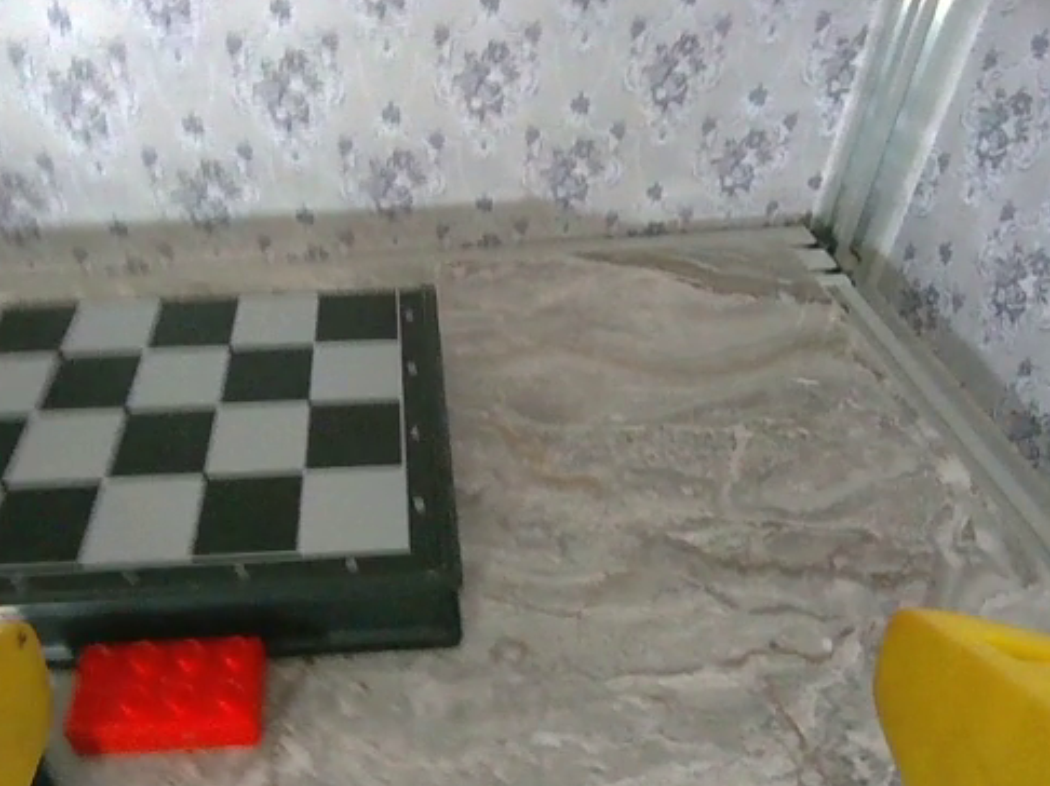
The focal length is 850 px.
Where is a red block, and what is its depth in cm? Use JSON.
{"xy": [167, 692], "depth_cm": 28.7}
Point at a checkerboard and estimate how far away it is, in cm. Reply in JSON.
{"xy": [106, 448], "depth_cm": 34.8}
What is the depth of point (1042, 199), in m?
0.445
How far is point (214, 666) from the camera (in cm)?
29.4
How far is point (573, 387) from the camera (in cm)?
44.0
